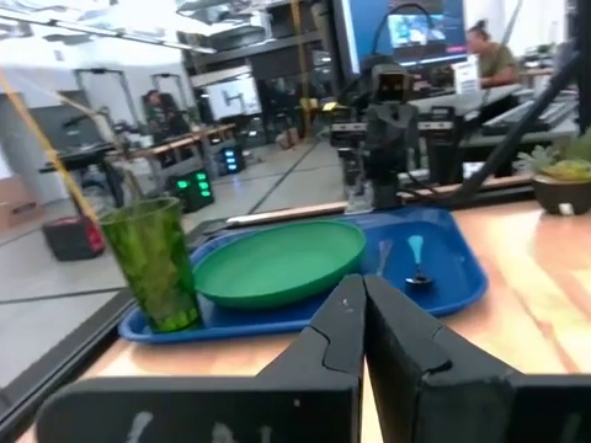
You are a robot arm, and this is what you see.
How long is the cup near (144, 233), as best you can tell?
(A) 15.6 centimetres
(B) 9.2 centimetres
A
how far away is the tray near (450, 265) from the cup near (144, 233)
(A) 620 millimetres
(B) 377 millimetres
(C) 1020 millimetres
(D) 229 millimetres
B
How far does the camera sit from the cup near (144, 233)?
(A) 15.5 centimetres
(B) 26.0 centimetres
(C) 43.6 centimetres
C
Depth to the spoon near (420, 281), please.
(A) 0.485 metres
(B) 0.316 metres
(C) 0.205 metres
A
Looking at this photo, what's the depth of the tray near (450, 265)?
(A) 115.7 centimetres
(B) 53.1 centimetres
B
